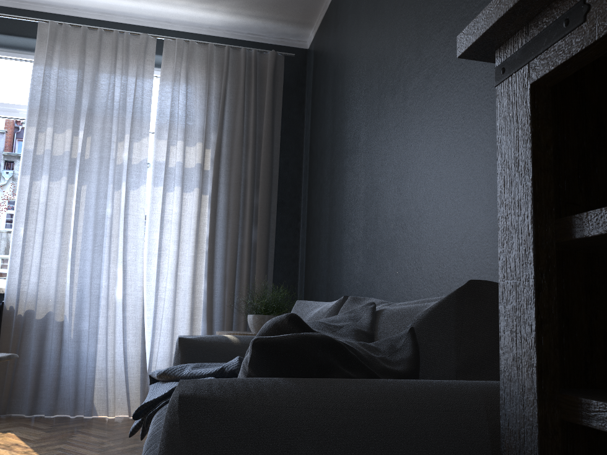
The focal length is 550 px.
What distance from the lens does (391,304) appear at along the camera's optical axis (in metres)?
1.73

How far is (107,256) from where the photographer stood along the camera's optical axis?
3834 millimetres

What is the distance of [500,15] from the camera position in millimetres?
789

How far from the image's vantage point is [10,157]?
13.8ft

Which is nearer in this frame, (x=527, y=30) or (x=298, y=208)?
(x=527, y=30)

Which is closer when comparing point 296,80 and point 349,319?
point 349,319

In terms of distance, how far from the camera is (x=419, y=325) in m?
1.24

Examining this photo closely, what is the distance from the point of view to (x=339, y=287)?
3.18 m

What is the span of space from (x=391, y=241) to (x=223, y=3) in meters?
2.59

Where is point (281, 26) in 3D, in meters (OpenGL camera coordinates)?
(-0.18, 1.60, -4.40)

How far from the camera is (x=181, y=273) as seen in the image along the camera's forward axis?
392 centimetres

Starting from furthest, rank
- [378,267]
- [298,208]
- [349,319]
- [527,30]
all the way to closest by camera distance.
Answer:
[298,208] > [378,267] > [349,319] > [527,30]

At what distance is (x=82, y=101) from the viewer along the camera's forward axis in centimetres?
399

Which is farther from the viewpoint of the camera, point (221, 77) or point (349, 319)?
point (221, 77)

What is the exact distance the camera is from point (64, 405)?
3640 mm

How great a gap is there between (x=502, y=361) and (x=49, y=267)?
358 cm

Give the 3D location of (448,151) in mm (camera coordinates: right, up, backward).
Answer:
(513, 267, -1953)

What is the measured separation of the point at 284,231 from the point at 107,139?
1.48m

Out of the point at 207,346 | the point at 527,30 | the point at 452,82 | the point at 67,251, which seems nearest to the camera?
the point at 527,30

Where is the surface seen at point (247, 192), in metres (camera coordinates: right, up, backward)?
(-0.42, 0.26, -4.12)

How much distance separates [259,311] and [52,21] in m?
2.63

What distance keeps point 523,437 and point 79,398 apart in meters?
3.55

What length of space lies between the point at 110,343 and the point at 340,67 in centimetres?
239
